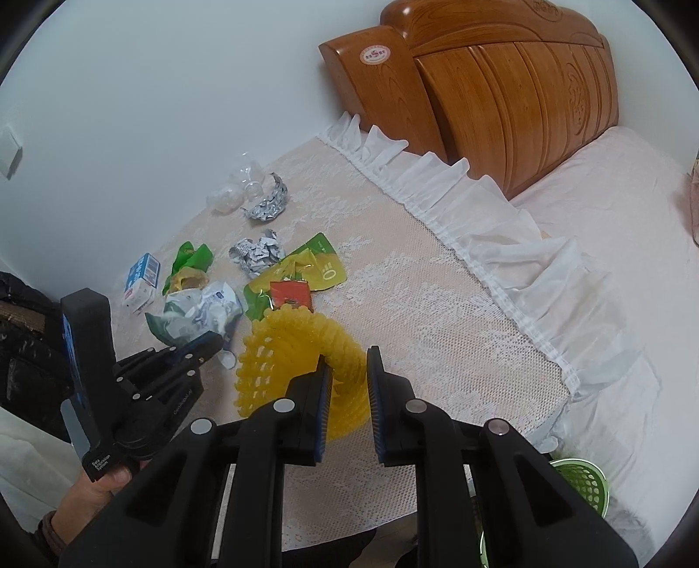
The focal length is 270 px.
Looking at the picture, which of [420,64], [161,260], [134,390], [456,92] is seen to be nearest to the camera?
[134,390]

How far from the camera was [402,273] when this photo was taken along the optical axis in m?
0.246

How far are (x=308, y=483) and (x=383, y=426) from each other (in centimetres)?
15.5

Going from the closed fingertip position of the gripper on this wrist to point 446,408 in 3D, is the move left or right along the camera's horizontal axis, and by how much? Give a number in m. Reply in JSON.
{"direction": "right", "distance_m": 0.069}

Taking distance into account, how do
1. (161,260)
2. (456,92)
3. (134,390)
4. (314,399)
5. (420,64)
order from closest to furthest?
(314,399)
(134,390)
(420,64)
(456,92)
(161,260)

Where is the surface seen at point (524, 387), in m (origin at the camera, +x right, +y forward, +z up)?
(0.127, 0.155, -0.072)

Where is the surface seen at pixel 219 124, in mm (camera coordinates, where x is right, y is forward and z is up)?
(-241, 392, 305)

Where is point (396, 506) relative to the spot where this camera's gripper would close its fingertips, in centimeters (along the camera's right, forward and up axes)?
(3.3, 1.1, -11.7)

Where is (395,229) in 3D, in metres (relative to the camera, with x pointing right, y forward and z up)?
(0.050, 0.280, 0.063)

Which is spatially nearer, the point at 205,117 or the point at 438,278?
the point at 438,278

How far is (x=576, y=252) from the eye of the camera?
163 millimetres

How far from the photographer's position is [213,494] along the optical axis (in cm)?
4.9

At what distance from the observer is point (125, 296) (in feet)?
1.199

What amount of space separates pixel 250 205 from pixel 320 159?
145 millimetres

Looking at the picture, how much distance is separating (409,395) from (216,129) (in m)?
0.529

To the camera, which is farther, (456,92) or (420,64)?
(456,92)

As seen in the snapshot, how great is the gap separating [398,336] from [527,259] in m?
0.131

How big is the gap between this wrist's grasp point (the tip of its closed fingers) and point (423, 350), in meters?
0.092

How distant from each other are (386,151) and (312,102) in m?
0.224

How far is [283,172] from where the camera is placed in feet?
1.471

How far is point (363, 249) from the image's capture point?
0.281 m

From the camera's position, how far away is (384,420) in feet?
0.238

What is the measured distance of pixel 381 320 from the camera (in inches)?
9.00

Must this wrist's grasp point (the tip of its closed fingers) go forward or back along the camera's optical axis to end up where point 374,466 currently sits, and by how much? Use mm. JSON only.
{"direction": "forward", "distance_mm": 34}

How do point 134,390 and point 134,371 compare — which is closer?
point 134,390

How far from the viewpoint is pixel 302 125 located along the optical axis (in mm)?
465

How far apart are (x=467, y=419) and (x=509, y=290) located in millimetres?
107
